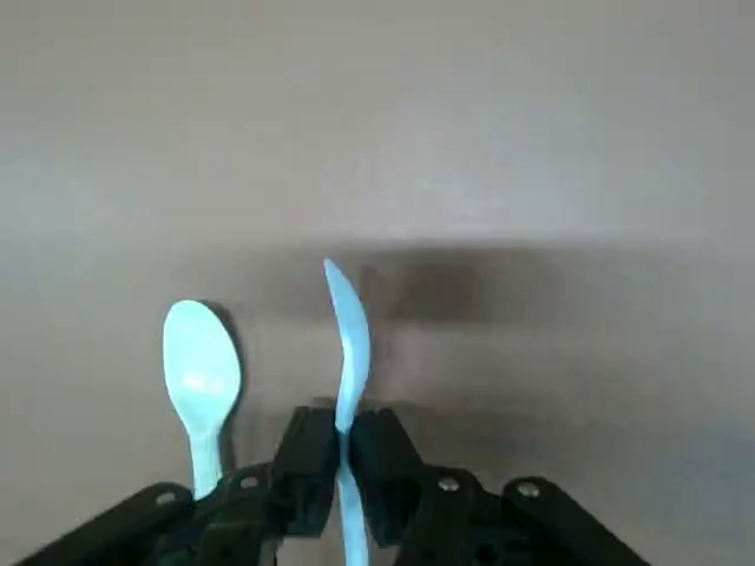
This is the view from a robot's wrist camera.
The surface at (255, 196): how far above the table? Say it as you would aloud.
zero centimetres
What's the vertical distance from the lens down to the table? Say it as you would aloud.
seventeen centimetres
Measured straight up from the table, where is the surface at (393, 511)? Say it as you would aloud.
seven centimetres
